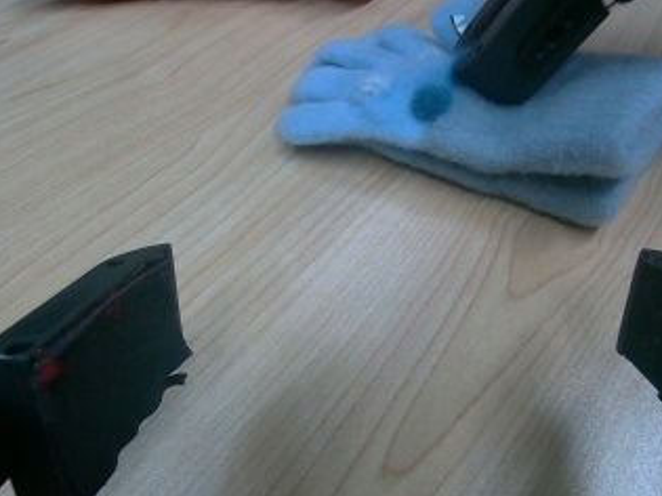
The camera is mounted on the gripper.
the blue glove located at x=499, y=131 range from camera ... 14 cm.
the spot at x=530, y=406 depth estimate ... 11 cm.
estimated 3D distance, the spot at x=482, y=400 to the blue glove located at x=499, y=131 ... 8 cm.
the spot at x=15, y=154 z distance from camera ... 19 cm.
line length the spot at x=318, y=135 to the spot at x=118, y=379 ... 11 cm.
depth of the spot at x=318, y=135 ... 16 cm.
the spot at x=118, y=379 depth (from camera) ... 7 cm.
sensor-to-spot at x=192, y=53 distance ... 22 cm.
